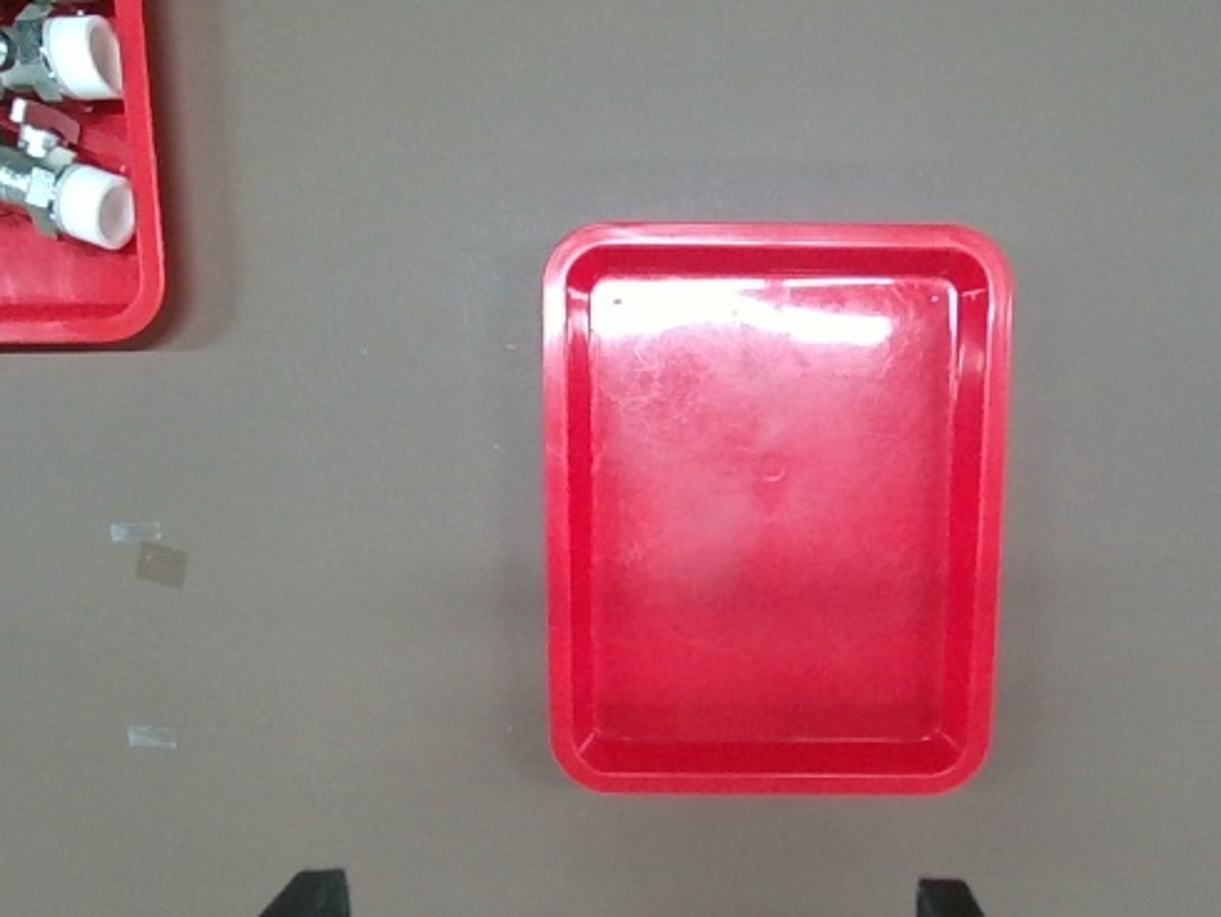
the plain red tray located at (776,394) est. width ... 26.2 centimetres
depth to the plain red tray located at (776,394) ... 57.6 centimetres
